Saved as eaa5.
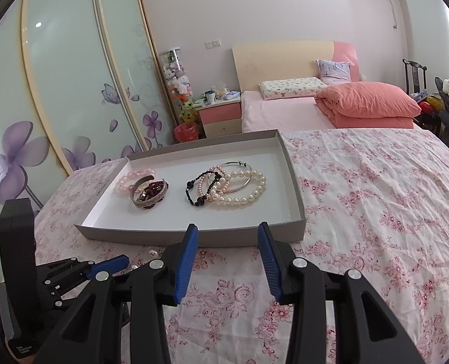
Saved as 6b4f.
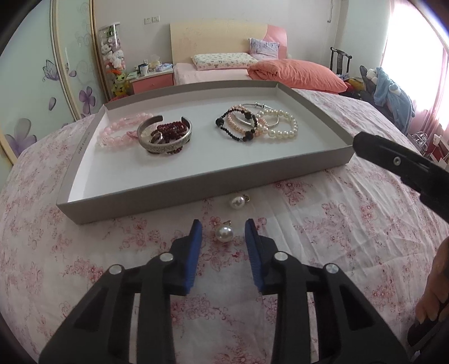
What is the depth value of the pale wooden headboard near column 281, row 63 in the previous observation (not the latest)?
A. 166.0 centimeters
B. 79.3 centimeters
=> A.
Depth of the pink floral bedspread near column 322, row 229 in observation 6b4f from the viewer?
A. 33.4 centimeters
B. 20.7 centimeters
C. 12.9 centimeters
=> C.
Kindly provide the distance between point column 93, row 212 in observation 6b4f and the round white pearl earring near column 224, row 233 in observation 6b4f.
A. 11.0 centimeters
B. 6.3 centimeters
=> A.
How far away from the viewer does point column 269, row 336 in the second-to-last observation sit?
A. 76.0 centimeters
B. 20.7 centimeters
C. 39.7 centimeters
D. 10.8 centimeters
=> D.
